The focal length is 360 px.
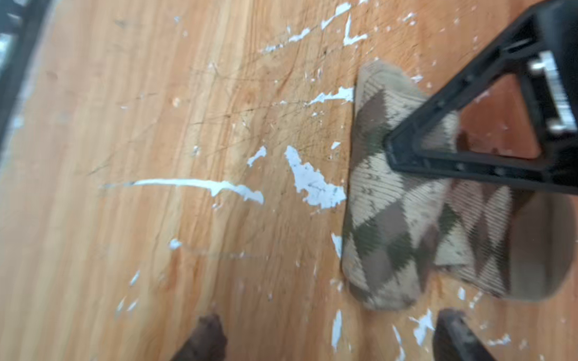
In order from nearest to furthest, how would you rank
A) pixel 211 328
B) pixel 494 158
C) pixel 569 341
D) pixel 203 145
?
pixel 211 328 < pixel 494 158 < pixel 203 145 < pixel 569 341

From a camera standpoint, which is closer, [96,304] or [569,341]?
[96,304]

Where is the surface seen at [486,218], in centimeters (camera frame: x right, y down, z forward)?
(12.3, 2.2, 21.1)

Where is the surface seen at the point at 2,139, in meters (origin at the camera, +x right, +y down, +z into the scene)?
(-0.091, -0.013, 0.125)

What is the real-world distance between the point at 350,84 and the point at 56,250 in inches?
5.33

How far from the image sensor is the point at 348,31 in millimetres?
176

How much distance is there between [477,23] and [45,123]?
245 mm

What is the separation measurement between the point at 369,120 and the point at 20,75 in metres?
0.13

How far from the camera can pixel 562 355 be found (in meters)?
0.26

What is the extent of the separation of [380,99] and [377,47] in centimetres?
3.9

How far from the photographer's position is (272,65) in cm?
15.9

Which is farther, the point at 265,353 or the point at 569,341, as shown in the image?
the point at 569,341

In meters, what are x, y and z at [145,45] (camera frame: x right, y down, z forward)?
(-0.054, -0.049, 0.138)

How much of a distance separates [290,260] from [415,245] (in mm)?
56

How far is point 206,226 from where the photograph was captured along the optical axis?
0.15m

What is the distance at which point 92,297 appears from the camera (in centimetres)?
13.6

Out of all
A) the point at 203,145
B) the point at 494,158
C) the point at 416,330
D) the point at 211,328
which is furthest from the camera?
the point at 416,330

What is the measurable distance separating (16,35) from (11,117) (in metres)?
0.03

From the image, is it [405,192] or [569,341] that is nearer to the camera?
[405,192]

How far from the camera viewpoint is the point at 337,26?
0.568 ft

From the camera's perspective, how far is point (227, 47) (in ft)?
0.49

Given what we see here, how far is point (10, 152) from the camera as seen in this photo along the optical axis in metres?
0.12

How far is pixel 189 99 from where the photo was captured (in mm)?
146
